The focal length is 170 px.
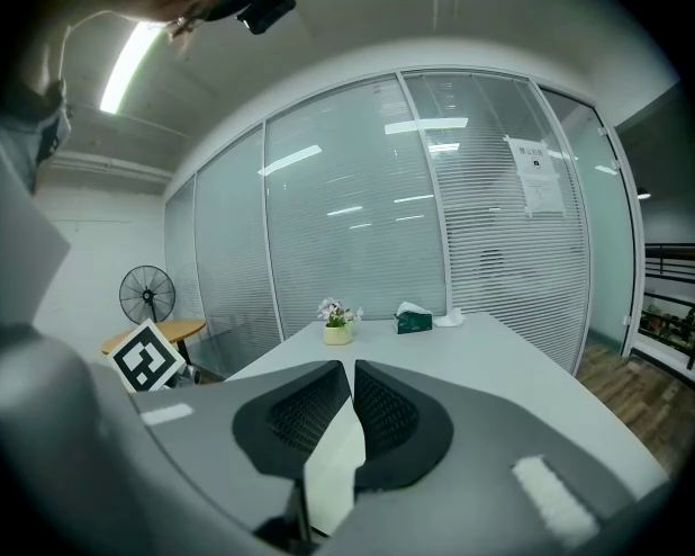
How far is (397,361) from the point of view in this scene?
1.611ft

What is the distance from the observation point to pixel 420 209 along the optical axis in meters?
0.802

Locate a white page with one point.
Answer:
(332, 465)

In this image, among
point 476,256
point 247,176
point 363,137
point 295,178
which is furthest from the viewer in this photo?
point 247,176

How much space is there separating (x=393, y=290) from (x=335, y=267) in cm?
34.7

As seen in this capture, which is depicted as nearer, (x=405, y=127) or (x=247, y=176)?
(x=405, y=127)

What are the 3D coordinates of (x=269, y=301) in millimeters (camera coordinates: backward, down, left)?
(-1147, 165, 559)

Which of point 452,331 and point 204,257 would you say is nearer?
point 452,331

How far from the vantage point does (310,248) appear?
1006 mm

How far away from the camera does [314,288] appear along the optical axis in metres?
1.026

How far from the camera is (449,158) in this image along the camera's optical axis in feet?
2.344

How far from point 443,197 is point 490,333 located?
66.9 centimetres

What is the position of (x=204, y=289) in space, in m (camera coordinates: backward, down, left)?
(-1.421, 0.119, 1.451)

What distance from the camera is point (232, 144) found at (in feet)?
3.802

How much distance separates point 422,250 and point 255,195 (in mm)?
1197

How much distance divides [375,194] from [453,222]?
43.7 cm

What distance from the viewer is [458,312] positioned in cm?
66.0

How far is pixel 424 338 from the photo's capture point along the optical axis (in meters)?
0.614
